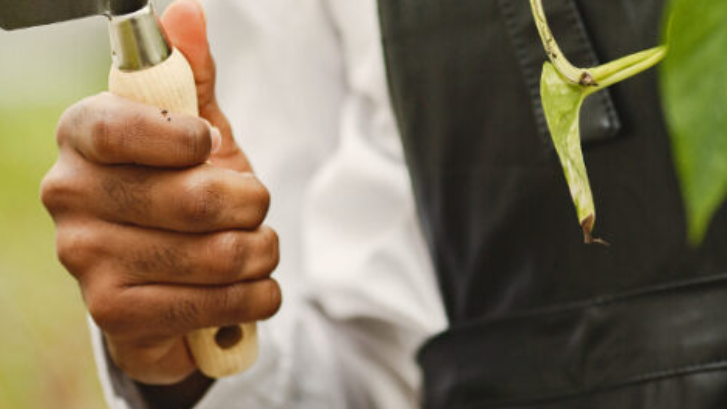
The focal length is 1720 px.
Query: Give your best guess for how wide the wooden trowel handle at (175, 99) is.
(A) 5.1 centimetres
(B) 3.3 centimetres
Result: B
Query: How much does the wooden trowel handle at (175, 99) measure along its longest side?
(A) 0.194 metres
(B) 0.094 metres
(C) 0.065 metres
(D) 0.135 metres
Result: D
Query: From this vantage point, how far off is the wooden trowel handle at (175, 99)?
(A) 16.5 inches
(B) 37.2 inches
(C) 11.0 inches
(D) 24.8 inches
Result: D
